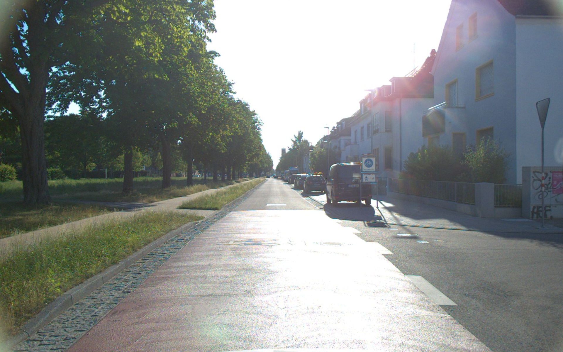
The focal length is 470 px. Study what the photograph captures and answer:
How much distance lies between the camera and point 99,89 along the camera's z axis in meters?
24.1

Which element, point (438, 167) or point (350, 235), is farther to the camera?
point (438, 167)

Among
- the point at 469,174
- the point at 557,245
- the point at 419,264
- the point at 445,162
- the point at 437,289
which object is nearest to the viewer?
the point at 437,289

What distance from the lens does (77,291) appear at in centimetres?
575

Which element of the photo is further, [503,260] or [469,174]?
[469,174]

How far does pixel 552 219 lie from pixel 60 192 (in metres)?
25.6

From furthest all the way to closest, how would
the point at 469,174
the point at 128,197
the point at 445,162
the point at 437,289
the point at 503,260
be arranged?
1. the point at 128,197
2. the point at 445,162
3. the point at 469,174
4. the point at 503,260
5. the point at 437,289

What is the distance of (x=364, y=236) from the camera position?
11101mm

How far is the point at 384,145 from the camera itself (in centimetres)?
4007

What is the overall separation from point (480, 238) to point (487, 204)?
520 centimetres

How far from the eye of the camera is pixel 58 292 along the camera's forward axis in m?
5.49

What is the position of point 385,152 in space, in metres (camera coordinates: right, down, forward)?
(9.16, -1.81, 43.60)

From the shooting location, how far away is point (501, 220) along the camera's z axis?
14826 mm

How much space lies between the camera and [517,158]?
1953cm

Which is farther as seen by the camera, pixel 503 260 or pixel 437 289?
pixel 503 260

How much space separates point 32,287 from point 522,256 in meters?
8.15

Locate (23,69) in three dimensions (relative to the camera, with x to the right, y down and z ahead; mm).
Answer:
(-9648, -3602, 17353)

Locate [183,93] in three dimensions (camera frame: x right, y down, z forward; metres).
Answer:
(-5.67, -4.20, 26.07)

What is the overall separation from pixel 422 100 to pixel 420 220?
25.1 meters

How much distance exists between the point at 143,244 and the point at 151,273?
212cm

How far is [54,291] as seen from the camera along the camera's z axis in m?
5.51

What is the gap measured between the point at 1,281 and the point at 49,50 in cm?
1287

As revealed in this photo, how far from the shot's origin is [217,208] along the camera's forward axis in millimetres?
21020
